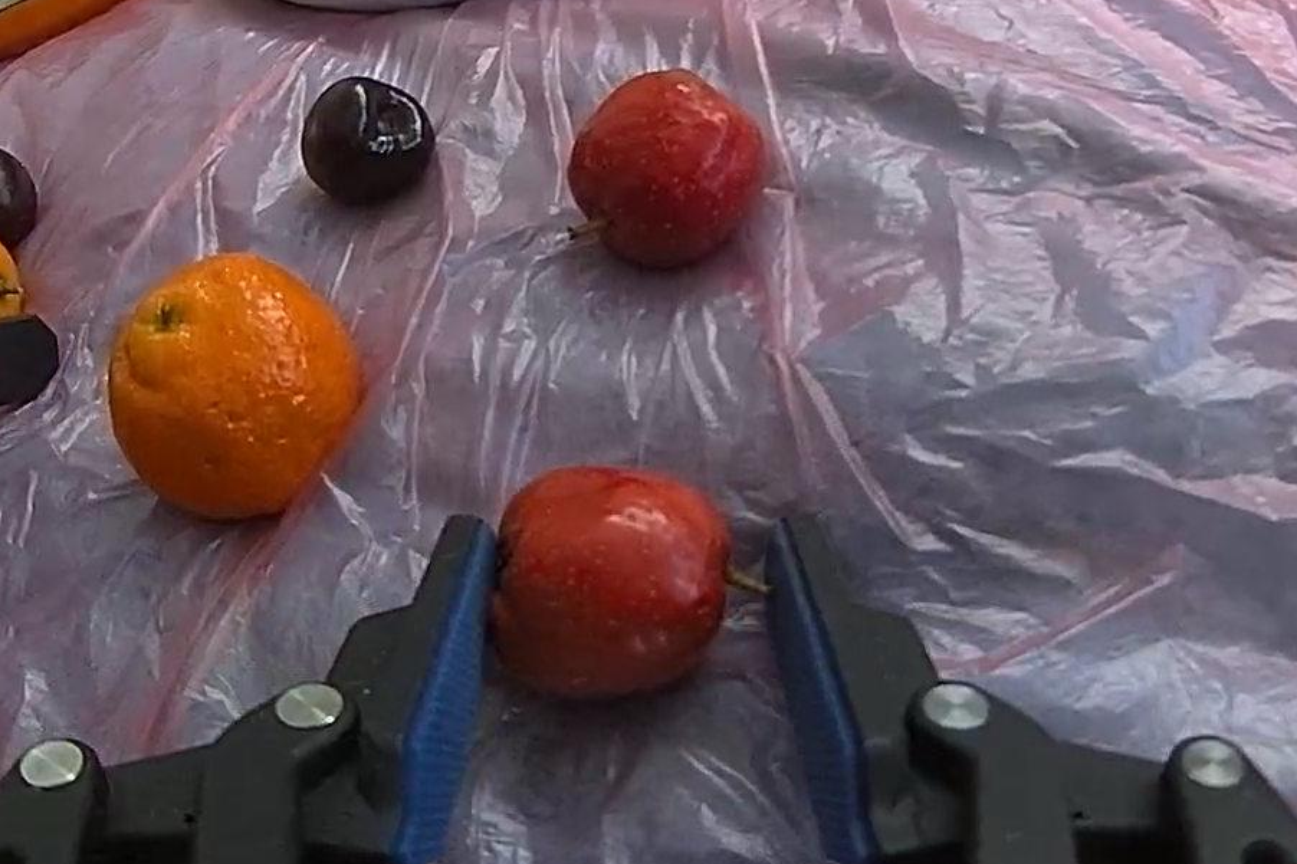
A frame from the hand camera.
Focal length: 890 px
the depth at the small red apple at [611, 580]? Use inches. 4.1 in
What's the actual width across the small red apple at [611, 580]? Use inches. 1.1 in
